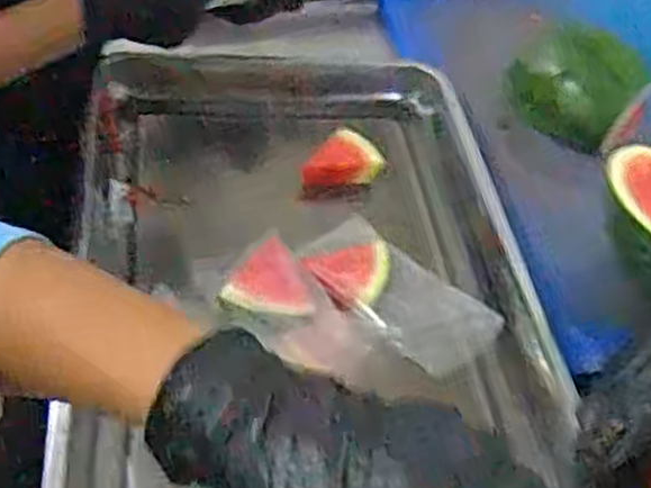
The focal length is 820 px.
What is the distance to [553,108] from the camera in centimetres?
94.1

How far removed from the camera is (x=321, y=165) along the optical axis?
2.650 feet

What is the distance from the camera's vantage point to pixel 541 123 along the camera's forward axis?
0.952 m

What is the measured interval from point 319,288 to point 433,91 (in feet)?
1.034

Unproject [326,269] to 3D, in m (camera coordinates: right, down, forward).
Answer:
(0.000, 0.022, 0.750)

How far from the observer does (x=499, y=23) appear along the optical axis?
122.4 cm

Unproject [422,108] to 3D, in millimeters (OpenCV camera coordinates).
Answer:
(112, -160, 955)

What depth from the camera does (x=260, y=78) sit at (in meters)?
0.923

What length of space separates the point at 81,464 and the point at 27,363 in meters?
0.213

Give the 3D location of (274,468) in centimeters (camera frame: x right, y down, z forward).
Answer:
(-1.7, 7.3, 27.0)

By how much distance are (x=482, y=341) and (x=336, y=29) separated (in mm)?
625

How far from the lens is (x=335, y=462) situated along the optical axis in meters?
0.260

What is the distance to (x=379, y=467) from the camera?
253mm

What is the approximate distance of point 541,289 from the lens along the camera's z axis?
0.942 metres

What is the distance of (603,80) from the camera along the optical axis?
90.4 cm
